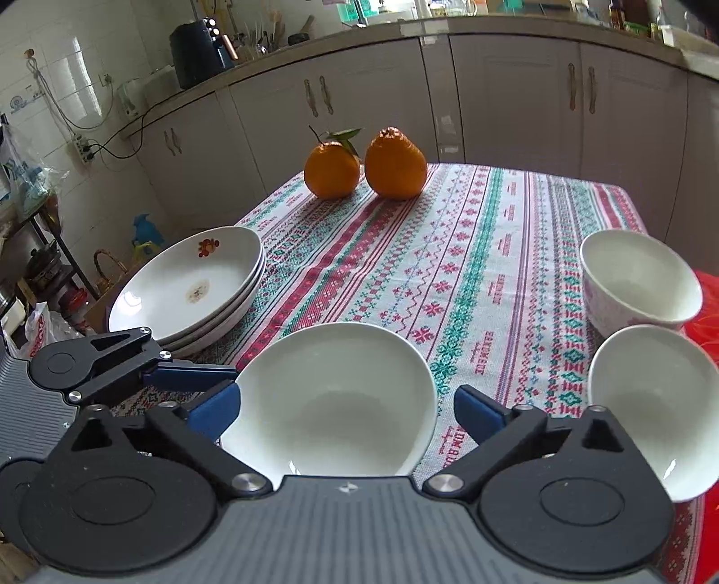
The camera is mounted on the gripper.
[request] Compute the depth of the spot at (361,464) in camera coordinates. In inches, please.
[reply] 5.5
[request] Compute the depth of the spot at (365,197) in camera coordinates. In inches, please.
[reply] 17.5
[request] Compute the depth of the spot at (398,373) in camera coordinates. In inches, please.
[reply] 5.9
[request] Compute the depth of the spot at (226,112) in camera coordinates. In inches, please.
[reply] 44.1
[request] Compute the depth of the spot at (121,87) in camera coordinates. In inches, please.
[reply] 46.7
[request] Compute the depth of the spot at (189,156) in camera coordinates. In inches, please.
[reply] 53.6
